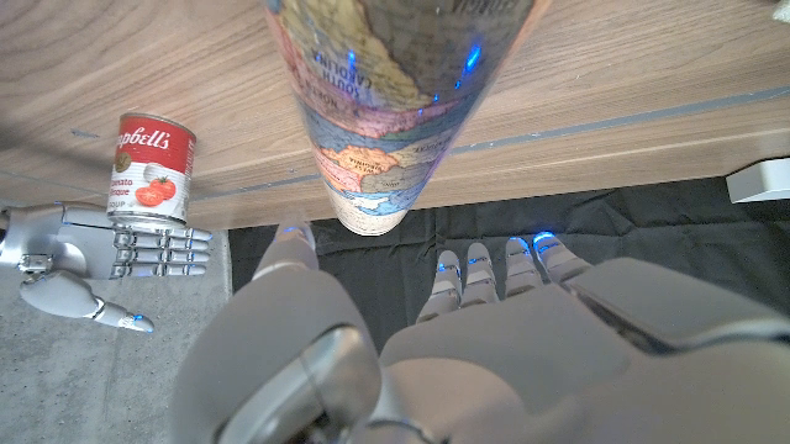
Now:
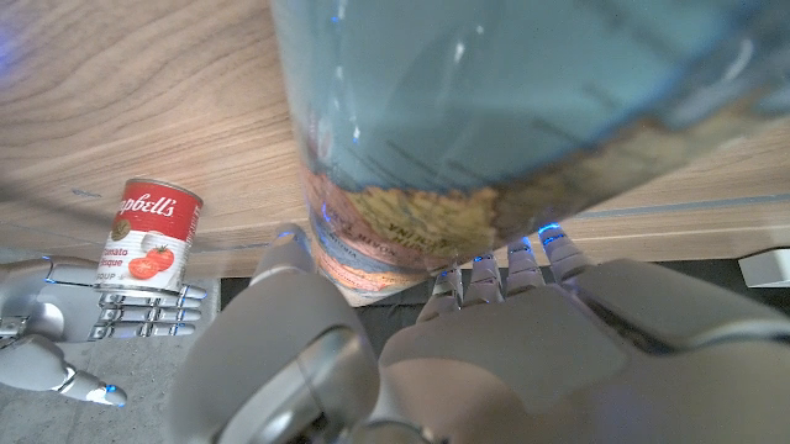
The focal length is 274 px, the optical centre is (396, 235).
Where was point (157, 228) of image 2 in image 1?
[156, 160]
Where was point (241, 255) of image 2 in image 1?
[242, 201]
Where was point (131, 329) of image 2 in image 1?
[147, 269]
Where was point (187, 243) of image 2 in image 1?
[185, 176]
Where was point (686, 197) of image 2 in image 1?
[664, 102]
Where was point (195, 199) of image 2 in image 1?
[188, 133]
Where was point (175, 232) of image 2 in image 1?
[174, 164]
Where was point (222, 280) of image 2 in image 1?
[229, 232]
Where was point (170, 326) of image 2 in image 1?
[183, 266]
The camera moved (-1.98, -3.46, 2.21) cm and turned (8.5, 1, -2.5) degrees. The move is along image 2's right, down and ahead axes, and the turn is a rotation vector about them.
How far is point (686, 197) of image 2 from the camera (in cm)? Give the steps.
Match in image 1: (664, 102)
Lens distortion: small, but non-square pixels can throw off triangulation
Depth ~ 27.3 cm
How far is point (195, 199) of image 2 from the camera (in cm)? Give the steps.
Match in image 1: (188, 133)
Lens distortion: small, but non-square pixels can throw off triangulation
Depth ~ 30.1 cm
